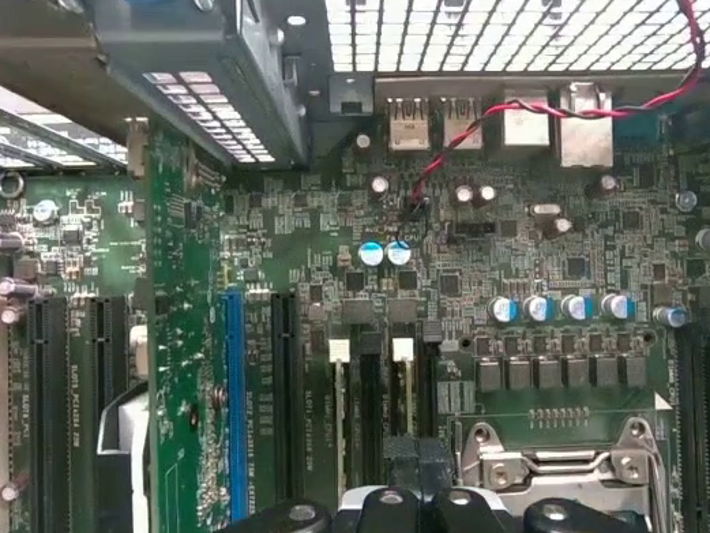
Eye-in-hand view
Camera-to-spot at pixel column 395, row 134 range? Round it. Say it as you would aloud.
Eighteen centimetres
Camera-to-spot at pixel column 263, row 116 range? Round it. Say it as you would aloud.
Thirteen centimetres
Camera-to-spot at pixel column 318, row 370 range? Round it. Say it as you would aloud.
Nineteen centimetres
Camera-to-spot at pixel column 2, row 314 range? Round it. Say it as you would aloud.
Nineteen centimetres
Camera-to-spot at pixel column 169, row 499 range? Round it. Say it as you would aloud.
Thirteen centimetres
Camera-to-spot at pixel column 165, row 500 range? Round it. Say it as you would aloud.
Thirteen centimetres
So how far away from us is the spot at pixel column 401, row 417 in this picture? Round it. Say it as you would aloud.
Nineteen centimetres
